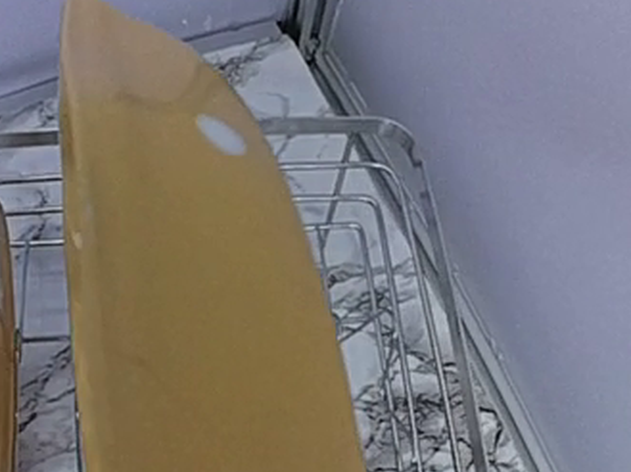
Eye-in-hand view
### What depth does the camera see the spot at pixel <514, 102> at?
The spot at pixel <514, 102> sits about 0.37 m away.

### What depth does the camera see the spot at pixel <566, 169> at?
The spot at pixel <566, 169> sits about 0.34 m away.

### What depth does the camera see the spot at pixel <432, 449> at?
The spot at pixel <432, 449> sits about 0.38 m away.

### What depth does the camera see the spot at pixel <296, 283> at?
The spot at pixel <296, 283> sits about 0.06 m away.

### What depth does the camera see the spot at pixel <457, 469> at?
The spot at pixel <457, 469> sits about 0.37 m away.

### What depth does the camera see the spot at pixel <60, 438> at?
The spot at pixel <60, 438> sits about 0.35 m away.

